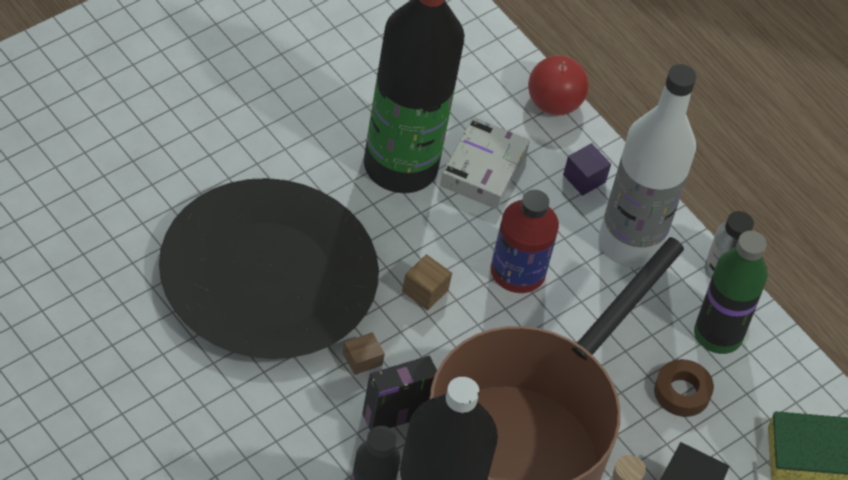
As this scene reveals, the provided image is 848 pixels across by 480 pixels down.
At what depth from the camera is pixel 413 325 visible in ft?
9.599

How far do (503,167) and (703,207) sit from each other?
872mm

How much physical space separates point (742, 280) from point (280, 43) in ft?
2.143

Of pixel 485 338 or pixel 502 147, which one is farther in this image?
pixel 502 147

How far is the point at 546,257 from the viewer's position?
2926 mm

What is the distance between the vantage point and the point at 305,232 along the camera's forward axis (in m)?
2.977

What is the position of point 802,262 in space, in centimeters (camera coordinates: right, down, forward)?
(54.6, 3.2, 381.0)

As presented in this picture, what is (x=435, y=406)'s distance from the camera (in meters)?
2.544

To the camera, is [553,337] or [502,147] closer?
[553,337]

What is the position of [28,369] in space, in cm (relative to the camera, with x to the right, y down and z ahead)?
(-42.4, 13.9, 283.4)

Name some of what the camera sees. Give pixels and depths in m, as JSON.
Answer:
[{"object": "block", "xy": [427, 282], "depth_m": 2.916}, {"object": "box", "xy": [398, 392], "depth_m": 2.786}]

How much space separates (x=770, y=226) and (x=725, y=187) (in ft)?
0.296

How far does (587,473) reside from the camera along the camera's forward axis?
8.874 ft

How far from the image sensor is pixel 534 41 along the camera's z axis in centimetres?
399.5

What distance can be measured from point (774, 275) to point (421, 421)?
4.396 ft

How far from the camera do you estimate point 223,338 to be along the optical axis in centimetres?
286.8

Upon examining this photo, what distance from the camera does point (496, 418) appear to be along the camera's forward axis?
9.392 feet
